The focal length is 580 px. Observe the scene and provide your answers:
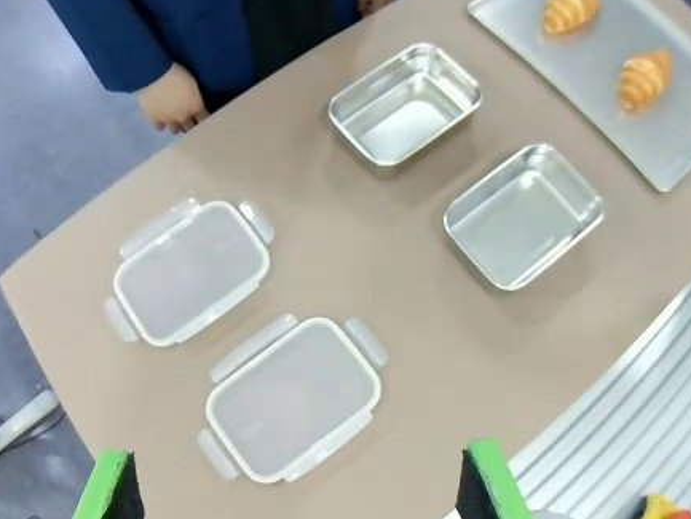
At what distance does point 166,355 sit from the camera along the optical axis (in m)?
0.672

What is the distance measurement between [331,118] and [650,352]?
58.3 cm

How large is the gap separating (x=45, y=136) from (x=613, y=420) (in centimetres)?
195.2

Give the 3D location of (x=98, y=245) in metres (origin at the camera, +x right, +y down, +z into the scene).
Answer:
(-0.329, -0.022, 0.725)

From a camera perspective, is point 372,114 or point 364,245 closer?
point 364,245

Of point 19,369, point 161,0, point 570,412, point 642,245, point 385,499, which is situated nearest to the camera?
point 385,499

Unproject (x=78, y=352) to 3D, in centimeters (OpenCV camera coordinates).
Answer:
(-33.8, 11.5, 67.6)

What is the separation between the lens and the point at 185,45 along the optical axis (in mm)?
743

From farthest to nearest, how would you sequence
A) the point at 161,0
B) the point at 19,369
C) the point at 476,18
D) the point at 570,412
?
the point at 19,369
the point at 476,18
the point at 570,412
the point at 161,0

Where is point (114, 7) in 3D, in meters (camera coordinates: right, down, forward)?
(-0.267, -0.303, 0.603)

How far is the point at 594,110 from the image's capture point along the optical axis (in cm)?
78.0

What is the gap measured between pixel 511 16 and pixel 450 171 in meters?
0.315

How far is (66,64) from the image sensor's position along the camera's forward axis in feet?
6.462

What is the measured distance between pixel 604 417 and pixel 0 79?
2.339 metres

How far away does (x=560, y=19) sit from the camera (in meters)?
0.803

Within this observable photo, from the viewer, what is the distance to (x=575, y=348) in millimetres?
664

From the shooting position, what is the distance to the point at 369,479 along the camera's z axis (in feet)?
2.034

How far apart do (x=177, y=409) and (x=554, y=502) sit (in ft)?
1.731

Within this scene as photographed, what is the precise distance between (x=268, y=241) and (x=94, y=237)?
0.242 metres

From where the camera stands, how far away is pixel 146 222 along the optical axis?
0.734m

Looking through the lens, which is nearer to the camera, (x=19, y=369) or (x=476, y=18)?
(x=476, y=18)

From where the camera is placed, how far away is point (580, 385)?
649mm
